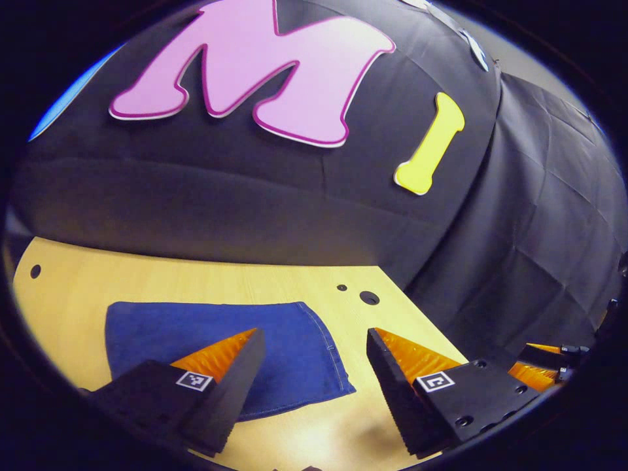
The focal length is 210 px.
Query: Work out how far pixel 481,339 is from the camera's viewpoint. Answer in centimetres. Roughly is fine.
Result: Approximately 47 cm.
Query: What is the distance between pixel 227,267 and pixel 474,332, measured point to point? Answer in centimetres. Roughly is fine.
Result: Approximately 82 cm.
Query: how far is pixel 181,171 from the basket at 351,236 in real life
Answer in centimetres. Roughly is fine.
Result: Not visible.
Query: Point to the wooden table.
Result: 161,281
